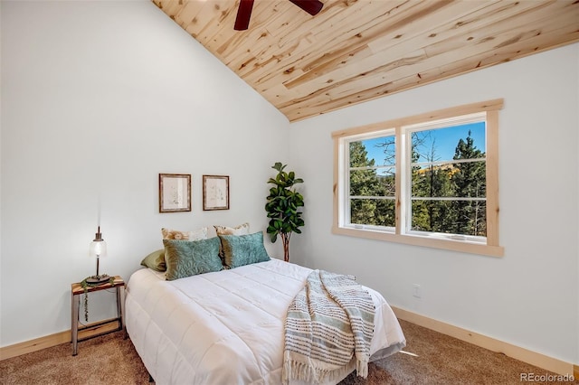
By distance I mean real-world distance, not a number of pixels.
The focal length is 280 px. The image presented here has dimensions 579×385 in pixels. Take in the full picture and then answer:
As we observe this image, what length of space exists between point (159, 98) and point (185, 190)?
1.10m

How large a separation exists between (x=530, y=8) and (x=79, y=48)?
3.81m

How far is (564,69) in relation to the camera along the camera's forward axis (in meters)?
2.10

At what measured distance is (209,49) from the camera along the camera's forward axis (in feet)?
11.7

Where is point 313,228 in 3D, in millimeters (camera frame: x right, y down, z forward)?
(351, 522, 4074)

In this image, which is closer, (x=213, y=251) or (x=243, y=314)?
(x=243, y=314)

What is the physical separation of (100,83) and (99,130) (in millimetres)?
481

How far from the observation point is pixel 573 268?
2.08 meters

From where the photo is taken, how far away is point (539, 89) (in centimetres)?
221

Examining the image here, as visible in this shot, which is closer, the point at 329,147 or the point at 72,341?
the point at 72,341

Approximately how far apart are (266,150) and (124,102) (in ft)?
6.19

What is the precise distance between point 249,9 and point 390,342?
2.75m

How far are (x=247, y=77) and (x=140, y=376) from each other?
3.47m

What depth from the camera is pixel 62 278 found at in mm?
2627

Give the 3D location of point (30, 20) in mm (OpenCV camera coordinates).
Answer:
(-2322, -1544, 2496)

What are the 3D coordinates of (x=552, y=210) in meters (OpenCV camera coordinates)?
(2.05, 0.14, 2.17)

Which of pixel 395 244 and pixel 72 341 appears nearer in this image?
pixel 72 341

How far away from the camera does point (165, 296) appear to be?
2.19 meters

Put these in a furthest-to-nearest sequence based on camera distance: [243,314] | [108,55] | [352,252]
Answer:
[352,252] → [108,55] → [243,314]

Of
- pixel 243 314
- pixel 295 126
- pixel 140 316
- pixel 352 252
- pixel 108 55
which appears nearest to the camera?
pixel 243 314

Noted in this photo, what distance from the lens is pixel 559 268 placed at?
84.4 inches

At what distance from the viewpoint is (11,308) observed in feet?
7.89

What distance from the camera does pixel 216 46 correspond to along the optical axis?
11.4ft
